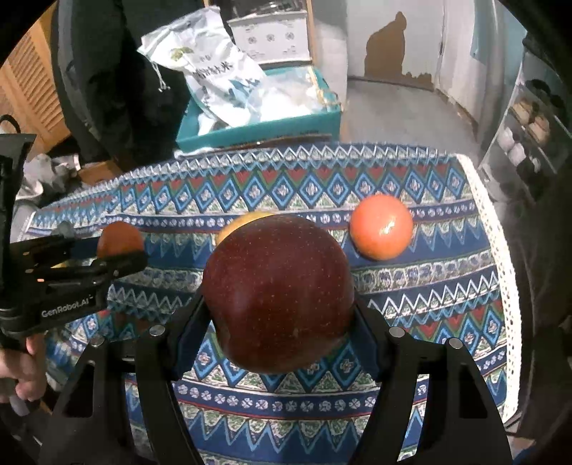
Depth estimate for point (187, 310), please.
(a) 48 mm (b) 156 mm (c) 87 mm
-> (c) 87 mm
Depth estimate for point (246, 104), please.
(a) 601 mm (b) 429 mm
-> (b) 429 mm
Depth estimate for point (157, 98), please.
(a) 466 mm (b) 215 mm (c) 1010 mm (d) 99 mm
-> (a) 466 mm
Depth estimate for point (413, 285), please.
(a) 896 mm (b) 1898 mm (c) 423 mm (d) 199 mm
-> (d) 199 mm
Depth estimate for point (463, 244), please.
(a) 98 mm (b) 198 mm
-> (b) 198 mm
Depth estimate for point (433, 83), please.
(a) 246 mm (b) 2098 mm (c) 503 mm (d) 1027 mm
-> (d) 1027 mm
